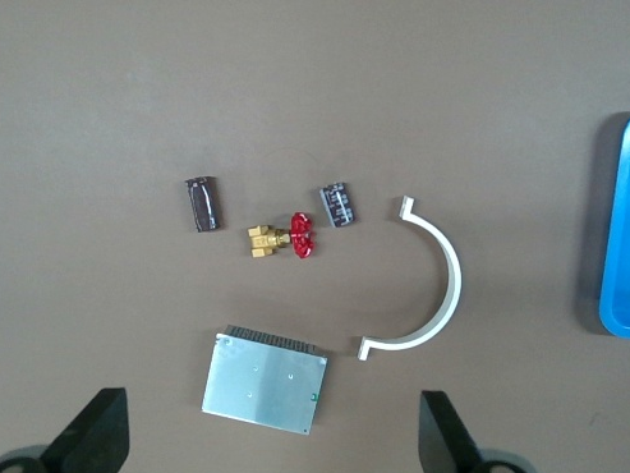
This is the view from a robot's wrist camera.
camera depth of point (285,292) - 59.9 centimeters.
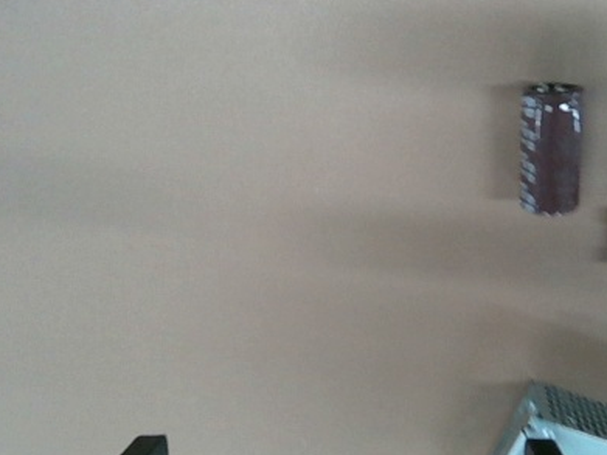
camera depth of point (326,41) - 30.8 centimeters.
